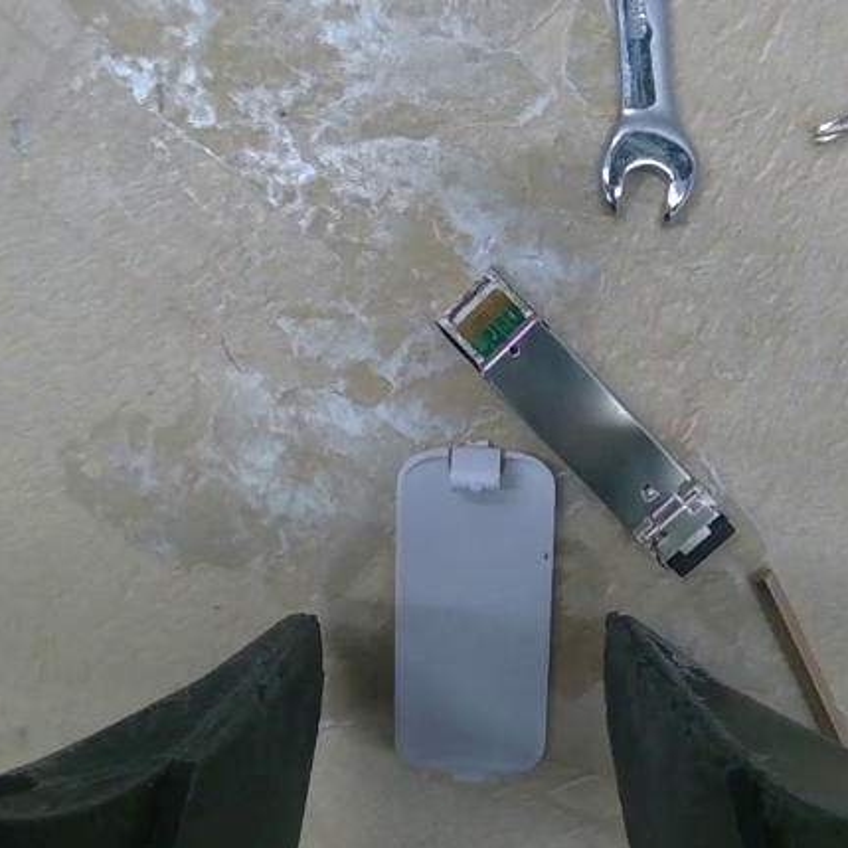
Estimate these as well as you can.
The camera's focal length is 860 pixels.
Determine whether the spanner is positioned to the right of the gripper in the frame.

yes

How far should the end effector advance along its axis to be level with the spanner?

4.7 centimetres

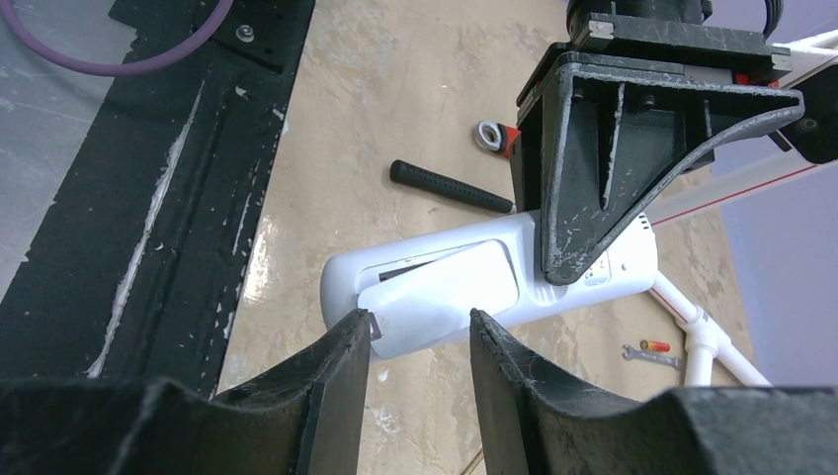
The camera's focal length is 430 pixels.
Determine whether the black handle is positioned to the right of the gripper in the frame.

no

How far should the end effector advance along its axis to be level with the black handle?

21.1 centimetres

